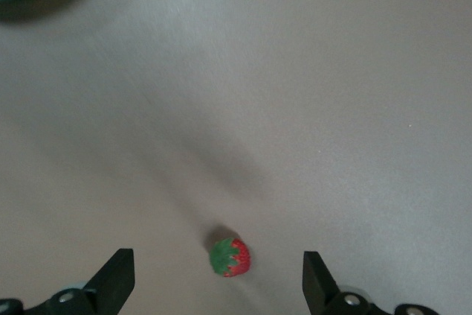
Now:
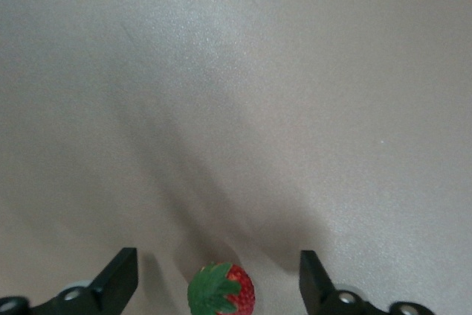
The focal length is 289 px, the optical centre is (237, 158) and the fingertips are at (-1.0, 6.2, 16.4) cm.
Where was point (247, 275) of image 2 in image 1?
[243, 243]
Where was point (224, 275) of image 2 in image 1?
[229, 245]
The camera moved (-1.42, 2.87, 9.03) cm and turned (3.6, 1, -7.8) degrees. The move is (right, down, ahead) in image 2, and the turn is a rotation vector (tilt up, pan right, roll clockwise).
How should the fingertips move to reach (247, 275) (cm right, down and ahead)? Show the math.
In image 1: (243, 243)
Lens distortion: small
With the camera's turn undone = (243, 243) rotated by (-3.6, -1, 7.8) degrees = (225, 263)
Parallax in x = 225 − 247 = -22 px
Pixels from centre = 225 − 237 = -12 px
Depth = (focal length × move right − pixels from centre × move ahead) ÷ parallax = (289 × (-1.42) − (-12) × 9.03) ÷ (-22) = (-410.38 − (-108.36)) ÷ (-22) = -302.02 ÷ (-22) = 13.7 cm
Right of the camera = (x − centre x) × depth ÷ focal length = (247 − 237) × 13.7 ÷ 289 = 0.5 cm
Down from the camera = (y − centre y) × depth ÷ focal length = (275 − 158) × 13.7 ÷ 289 = 5.5 cm
From the fingertips = (right, down, depth) − fingertips = (0.5, 5.5, 13.7) − (-1.0, 6.2, 16.4) = (1.5, -0.7, -2.7) cm
Between the fingers? maybe
